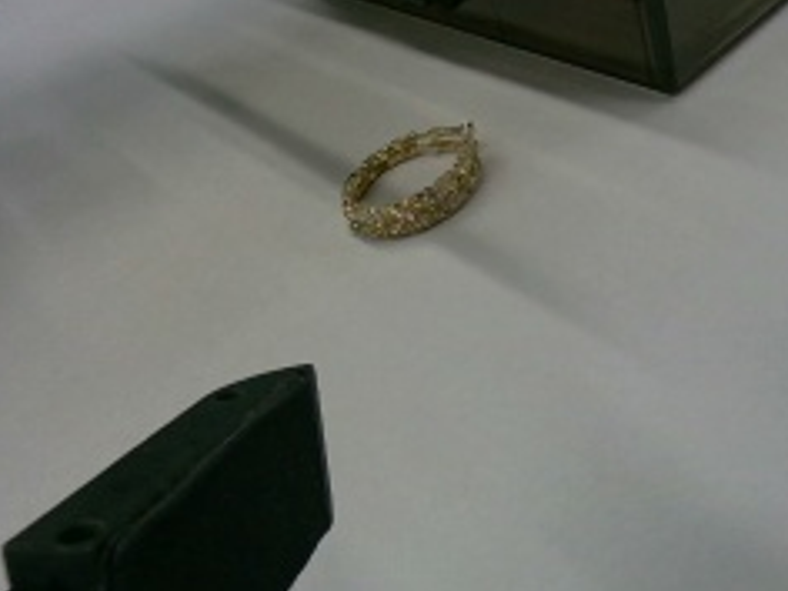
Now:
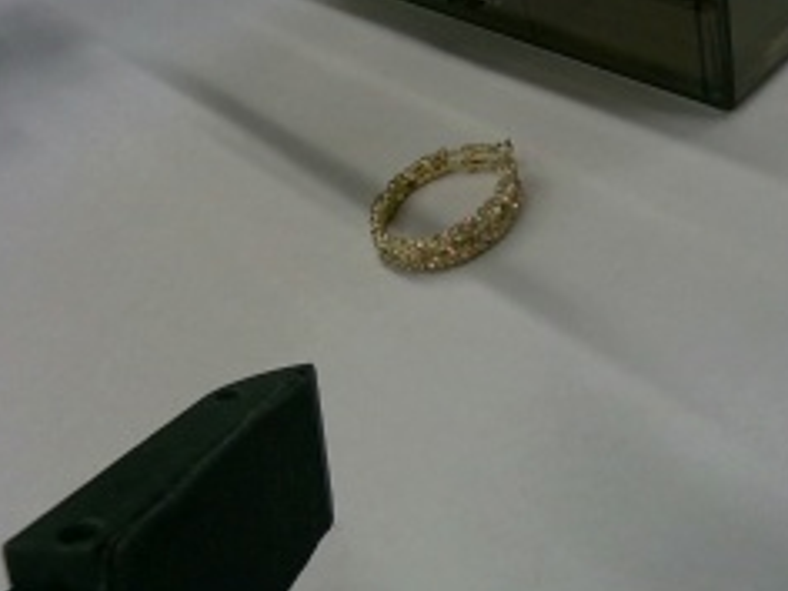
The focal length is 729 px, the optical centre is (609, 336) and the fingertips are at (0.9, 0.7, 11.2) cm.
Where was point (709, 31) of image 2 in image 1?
[649, 20]
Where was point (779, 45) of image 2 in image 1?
[721, 34]
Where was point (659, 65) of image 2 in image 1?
[611, 55]
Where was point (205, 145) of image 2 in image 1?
[203, 137]
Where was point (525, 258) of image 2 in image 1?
[484, 227]
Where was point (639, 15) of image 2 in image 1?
[589, 8]
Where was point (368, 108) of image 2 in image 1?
[351, 102]
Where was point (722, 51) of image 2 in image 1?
[662, 38]
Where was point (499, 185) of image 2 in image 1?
[458, 159]
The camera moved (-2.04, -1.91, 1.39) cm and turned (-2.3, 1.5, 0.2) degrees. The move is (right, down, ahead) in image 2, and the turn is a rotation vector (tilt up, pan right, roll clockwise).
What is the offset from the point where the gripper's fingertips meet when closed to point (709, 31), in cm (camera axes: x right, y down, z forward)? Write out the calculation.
In image 1: (649, 20)
Lens distortion: small
Without the rotation = (649, 20) rotated by (2.3, -1.5, -0.2) degrees = (629, -15)
Parallax in x = 629 - 709 = -80 px
Pixels from centre = 629 - 609 = 20 px
Depth = (focal length × move right - pixels from centre × move ahead) / parallax = (729 × (-2.04) - 20 × 1.39) / (-80) = (-1487.16 - 27.8) / (-80) = -1514.96 / (-80) = 18.9 cm
Right of the camera = (x - centre x) × depth / focal length = (709 - 609) × 18.9 / 729 = 2.6 cm
Down from the camera = (y - centre y) × depth / focal length = (31 - 336) × 18.9 / 729 = -7.9 cm
From the fingertips = (right, down, depth) - fingertips = (2.6, -7.9, 18.9) - (0.9, 0.7, 11.2) = (1.7, -8.6, 7.7) cm
Between the fingers? no
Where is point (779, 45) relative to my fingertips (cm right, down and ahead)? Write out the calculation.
In image 1: (721, 34)
Lens distortion: small
Without the rotation = (721, 34) rotated by (2.3, -1.5, -0.2) degrees = (702, 0)
Parallax in x = 702 - 779 = -77 px
Pixels from centre = 702 - 609 = 93 px
Depth = (focal length × move right - pixels from centre × move ahead) / parallax = (729 × (-2.04) - 93 × 1.39) / (-77) = (-1487.16 - 129.27) / (-77) = -1616.43 / (-77) = 21.0 cm
Right of the camera = (x - centre x) × depth / focal length = (779 - 609) × 21.0 / 729 = 4.9 cm
Down from the camera = (y - centre y) × depth / focal length = (45 - 336) × 21.0 / 729 = -8.4 cm
From the fingertips = (right, down, depth) - fingertips = (4.9, -8.4, 21.0) - (0.9, 0.7, 11.2) = (4.0, -9.1, 9.8) cm
Between the fingers? no
